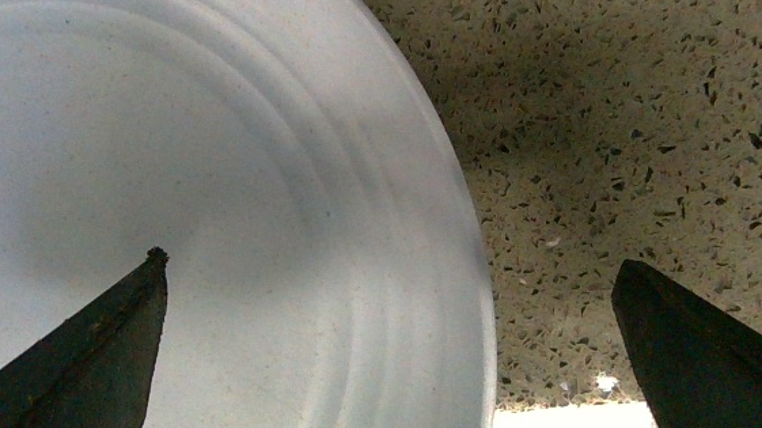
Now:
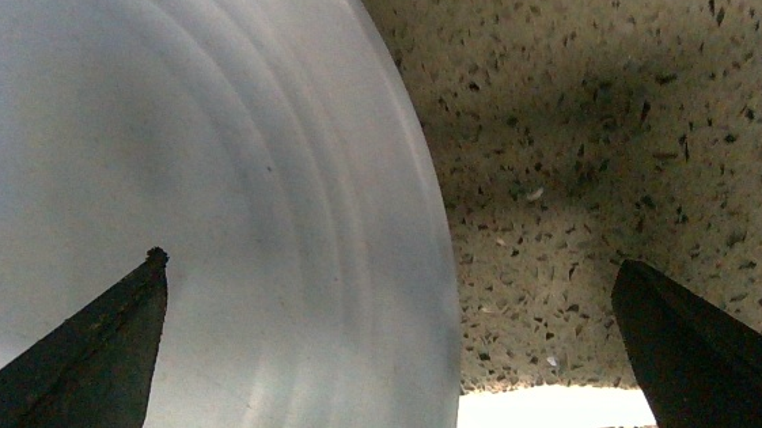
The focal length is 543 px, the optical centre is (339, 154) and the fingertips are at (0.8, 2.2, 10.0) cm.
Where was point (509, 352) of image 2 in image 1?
[527, 377]
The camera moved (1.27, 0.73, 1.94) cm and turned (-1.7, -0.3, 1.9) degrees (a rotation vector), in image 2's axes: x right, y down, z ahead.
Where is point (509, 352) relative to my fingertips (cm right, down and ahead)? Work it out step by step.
In image 1: (527, 377)
Lens distortion: small
Corrected for the turn = (527, 377) rotated by (1.7, 0.3, -1.9) degrees = (535, 352)
Shift in x = 535 - 509 = 26 px
Pixels from centre = 535 - 339 = 196 px
Depth = (focal length * move right - pixels from centre * move ahead) / shift = (543 * 1.27 - 196 * 1.94) / 26 = (689.61 - 380.24) / 26 = 309.37 / 26 = 11.9 cm
Right of the camera = (x - centre x) * depth / focal length = (509 - 339) * 11.9 / 543 = 3.7 cm
Down from the camera = (y - centre y) * depth / focal length = (352 - 154) * 11.9 / 543 = 4.3 cm
Offset = (right, down, depth) - fingertips = (3.7, 4.3, 11.9) - (0.8, 2.2, 10.0) = (2.9, 2.1, 1.9) cm
Would the fingertips close on that exact spot? no
